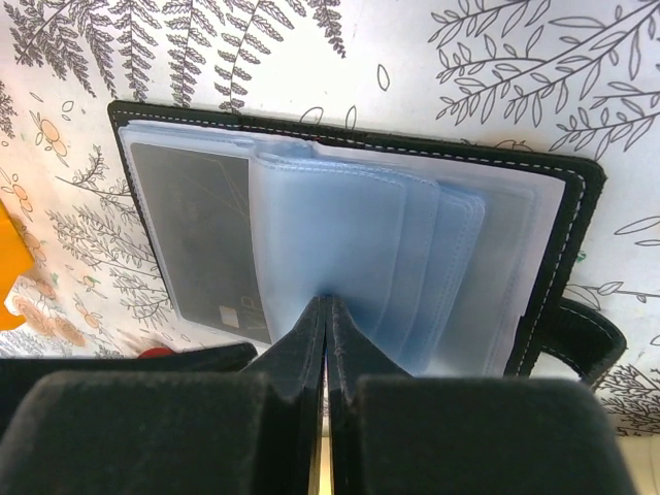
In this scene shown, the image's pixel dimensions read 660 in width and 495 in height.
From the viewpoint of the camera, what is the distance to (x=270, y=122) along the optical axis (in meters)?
0.124

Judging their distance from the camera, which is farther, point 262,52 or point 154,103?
point 154,103

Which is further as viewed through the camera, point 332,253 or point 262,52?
point 332,253

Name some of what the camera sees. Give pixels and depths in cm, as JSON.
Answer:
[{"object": "card holder", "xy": [485, 257], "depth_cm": 11.3}]

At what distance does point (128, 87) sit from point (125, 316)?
14.5cm

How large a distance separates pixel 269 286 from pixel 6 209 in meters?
0.183

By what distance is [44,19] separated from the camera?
142 millimetres

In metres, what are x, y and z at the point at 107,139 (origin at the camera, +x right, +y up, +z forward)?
(-0.090, 0.045, 0.162)

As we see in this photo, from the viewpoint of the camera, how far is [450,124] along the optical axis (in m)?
0.104

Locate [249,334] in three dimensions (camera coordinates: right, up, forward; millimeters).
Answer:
(-36, -37, 180)

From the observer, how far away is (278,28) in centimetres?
10.9

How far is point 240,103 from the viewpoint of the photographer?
0.127 m

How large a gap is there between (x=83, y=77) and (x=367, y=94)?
0.369 feet

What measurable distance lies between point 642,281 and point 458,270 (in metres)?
0.046

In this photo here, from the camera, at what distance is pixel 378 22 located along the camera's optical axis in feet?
0.321

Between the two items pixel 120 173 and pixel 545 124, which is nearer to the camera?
pixel 545 124

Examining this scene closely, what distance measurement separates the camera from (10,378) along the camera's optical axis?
96mm

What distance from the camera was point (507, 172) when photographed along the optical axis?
0.100 m
